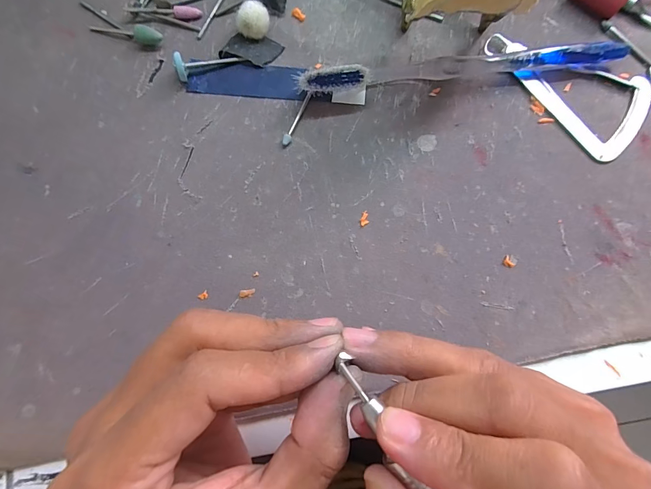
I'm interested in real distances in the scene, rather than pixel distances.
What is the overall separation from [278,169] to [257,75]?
60mm

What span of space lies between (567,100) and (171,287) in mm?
247

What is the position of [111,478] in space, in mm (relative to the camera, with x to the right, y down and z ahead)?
(-55, 60, 89)

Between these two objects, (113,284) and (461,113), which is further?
(461,113)

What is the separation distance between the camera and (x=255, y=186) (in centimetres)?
19.0

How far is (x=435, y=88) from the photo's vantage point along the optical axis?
20.3cm

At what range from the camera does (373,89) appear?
203mm

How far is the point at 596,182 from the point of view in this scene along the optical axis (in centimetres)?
19.4

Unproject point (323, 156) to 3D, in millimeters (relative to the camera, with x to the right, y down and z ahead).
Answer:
(-1, -49, 194)

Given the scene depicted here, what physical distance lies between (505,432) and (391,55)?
7.91 inches

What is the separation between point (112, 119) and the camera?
196mm

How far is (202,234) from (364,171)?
9.4 centimetres

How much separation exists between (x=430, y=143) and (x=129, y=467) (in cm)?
19.2

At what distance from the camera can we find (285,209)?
18.7 centimetres

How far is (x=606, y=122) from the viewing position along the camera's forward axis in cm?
20.1

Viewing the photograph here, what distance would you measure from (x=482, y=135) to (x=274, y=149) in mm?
119

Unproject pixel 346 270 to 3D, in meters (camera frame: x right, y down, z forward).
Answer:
(0.011, 0.014, 0.181)

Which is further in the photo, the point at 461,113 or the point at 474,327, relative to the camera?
the point at 461,113

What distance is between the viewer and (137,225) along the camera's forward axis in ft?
0.60

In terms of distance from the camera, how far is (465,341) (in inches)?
6.87
